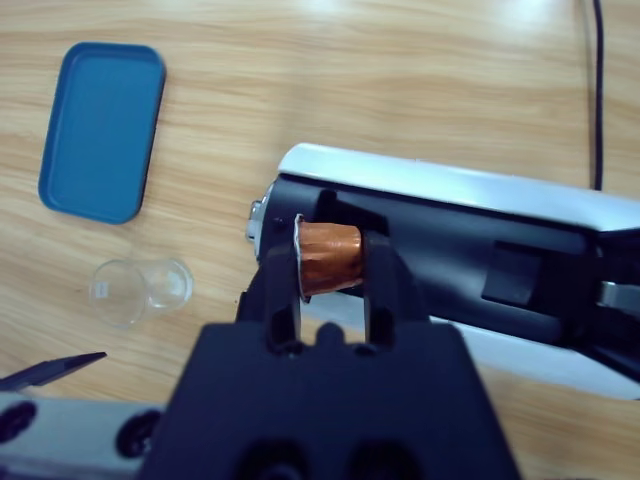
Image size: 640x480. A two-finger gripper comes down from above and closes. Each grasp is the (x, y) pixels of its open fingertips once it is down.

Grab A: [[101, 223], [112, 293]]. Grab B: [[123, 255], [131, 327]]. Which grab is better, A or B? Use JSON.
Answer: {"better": "B", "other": "finger_hits_object"}

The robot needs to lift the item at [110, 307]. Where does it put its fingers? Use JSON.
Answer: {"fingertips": [[127, 255], [143, 325]]}

